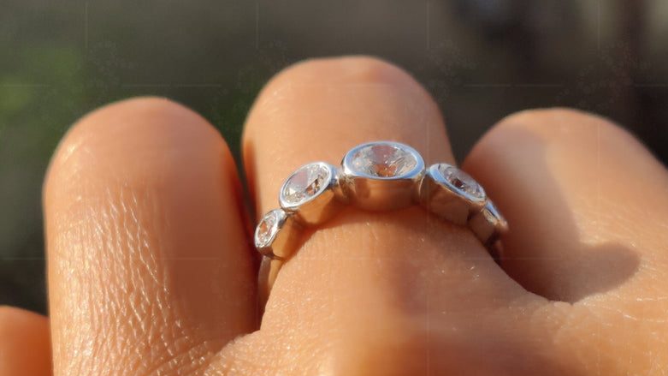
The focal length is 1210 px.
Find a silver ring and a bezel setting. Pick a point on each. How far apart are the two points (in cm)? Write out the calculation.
Silver ring: at (370, 192), depth ≈ 9.6 cm
Bezel setting: at (382, 176), depth ≈ 9.6 cm
Difference in the image plane ≈ 0.2 cm
Depth difference = 9.6 - 9.6 = 0.0 cm
Total distance = √(difference in the image plane² + depth difference²) = √(0.2² + 0.0²) = 0.2 cm
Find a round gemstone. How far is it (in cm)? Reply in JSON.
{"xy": [384, 160], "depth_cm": 9.8}
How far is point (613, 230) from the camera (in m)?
0.101
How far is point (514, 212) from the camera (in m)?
0.109
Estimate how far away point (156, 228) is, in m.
0.099
